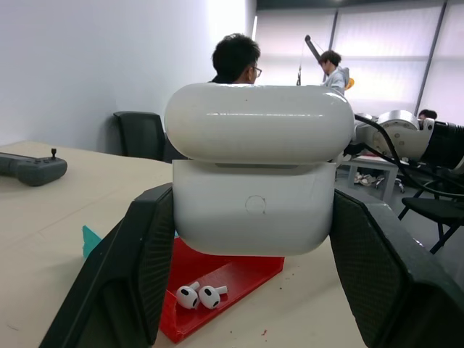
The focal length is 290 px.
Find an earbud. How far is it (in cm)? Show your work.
Location: (210, 295)
Opposite edges: (213, 288), (213, 308)
Span in the image = 308 - 288 = 20 px
Real span ~ 1.5 cm
Distance from the camera = focal length * real span / span in the image = 290 * 1.5 / 20 = 21.8 cm
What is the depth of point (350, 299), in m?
0.077
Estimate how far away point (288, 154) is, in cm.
7.9
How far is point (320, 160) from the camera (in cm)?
8.1
